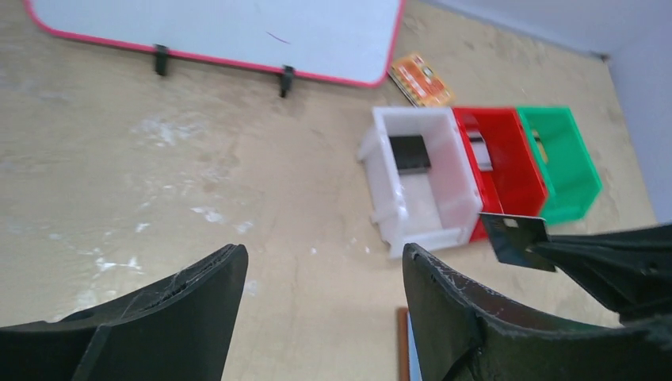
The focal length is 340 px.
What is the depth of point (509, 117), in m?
0.505
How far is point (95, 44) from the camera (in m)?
0.407
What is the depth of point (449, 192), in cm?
46.7
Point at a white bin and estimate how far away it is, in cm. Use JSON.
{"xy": [428, 204], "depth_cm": 49.3}
